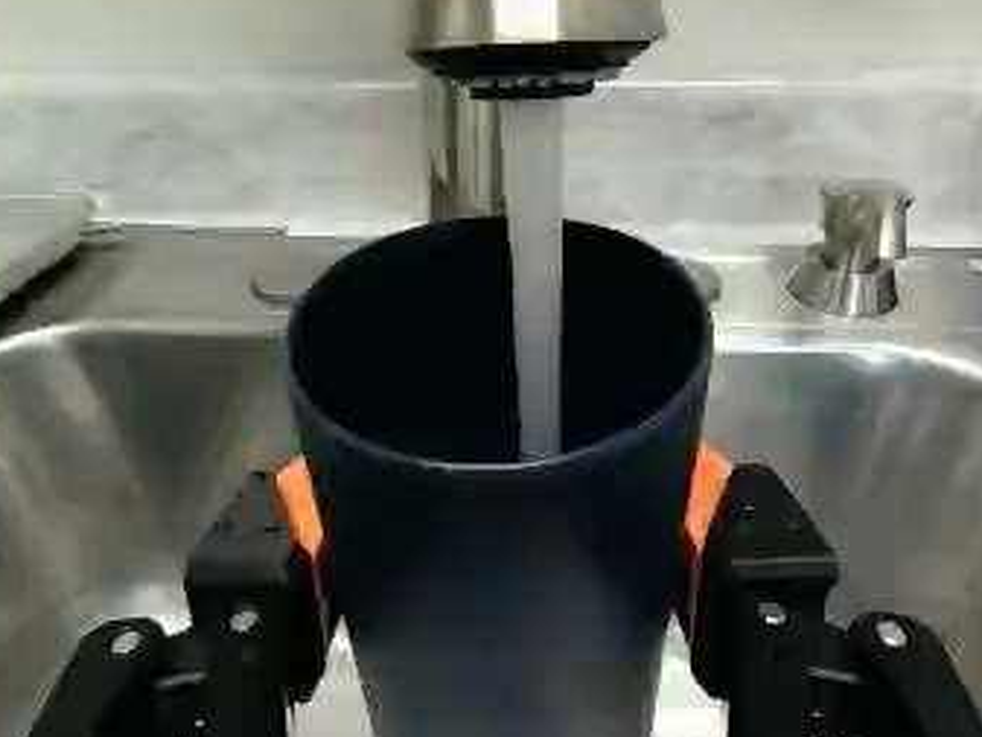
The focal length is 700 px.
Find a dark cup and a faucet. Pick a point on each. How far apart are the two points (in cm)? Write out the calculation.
Dark cup: pixel (505, 586), depth ≈ 10.4 cm
Faucet: pixel (846, 275), depth ≈ 35.5 cm
Gap in the image plane ≈ 18.7 cm
Depth gap = 35.5 - 10.4 = 25.1 cm
Straight-line distance = sqrt(gap in the image plane^2 + depth gap^2) = sqrt(18.7^2 + 25.1^2) = 31.3 cm
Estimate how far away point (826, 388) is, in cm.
33.5
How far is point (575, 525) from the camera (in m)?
0.100
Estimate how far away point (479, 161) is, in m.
0.327
